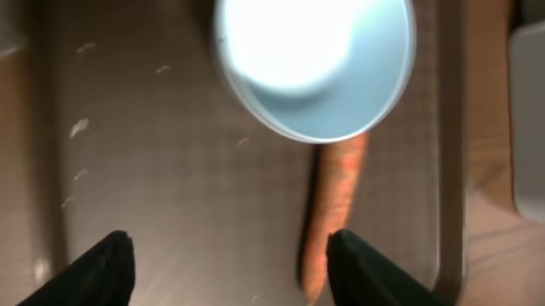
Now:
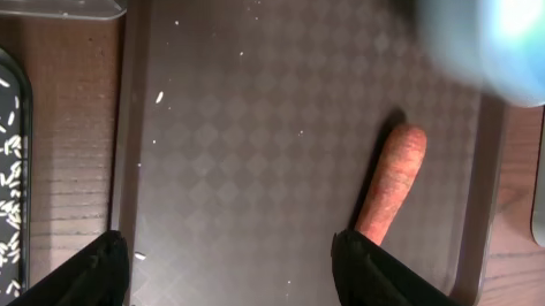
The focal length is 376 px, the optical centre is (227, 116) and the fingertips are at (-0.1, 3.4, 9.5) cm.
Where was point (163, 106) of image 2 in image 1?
[85, 132]
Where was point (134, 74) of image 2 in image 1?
[44, 109]
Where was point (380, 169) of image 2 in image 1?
[324, 167]
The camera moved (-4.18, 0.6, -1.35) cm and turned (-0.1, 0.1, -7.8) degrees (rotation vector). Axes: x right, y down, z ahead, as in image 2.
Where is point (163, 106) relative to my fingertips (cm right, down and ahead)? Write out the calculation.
In image 1: (85, 132)
Lens distortion: small
Corrected for the turn = (85, 132) rotated by (0.1, -0.1, 7.8) degrees = (83, 112)
Shift in x = 83 - 163 = -80 px
Pixels from centre = 83 - 227 = -144 px
Depth = (focal length * move right - pixels from centre * move ahead) / shift = (376 * (-4.18) - (-144) * (-1.35)) / (-80) = (-1571.68 - 194.4) / (-80) = -1766.08 / (-80) = 22.1 cm
Right of the camera = (x - centre x) * depth / focal length = (163 - 227) * 22.1 / 376 = -3.8 cm
Down from the camera = (y - centre y) * depth / focal length = (106 - 116) * 22.1 / 376 = -0.6 cm
Offset = (right, down, depth) - fingertips = (-3.8, -0.6, 22.1) - (-0.1, 3.4, 9.5) = (-3.7, -4.0, 12.6) cm
Is that point where the fingertips would close? no
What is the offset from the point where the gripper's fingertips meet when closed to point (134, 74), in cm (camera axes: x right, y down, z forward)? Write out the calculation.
In image 1: (44, 109)
Lens distortion: small
Corrected for the turn = (44, 109) rotated by (0.1, -0.1, 7.8) degrees = (46, 83)
Shift in x = 46 - 134 = -88 px
Pixels from centre = 46 - 227 = -181 px
Depth = (focal length * move right - pixels from centre * move ahead) / shift = (376 * (-4.18) - (-181) * (-1.35)) / (-88) = (-1571.68 - 244.35) / (-88) = -1816.03 / (-88) = 20.6 cm
Right of the camera = (x - centre x) * depth / focal length = (134 - 227) * 20.6 / 376 = -5.1 cm
Down from the camera = (y - centre y) * depth / focal length = (74 - 116) * 20.6 / 376 = -2.3 cm
Offset = (right, down, depth) - fingertips = (-5.1, -2.3, 20.6) - (-0.1, 3.4, 9.5) = (-5.0, -5.7, 11.1) cm
Is that point where the fingertips would close? no
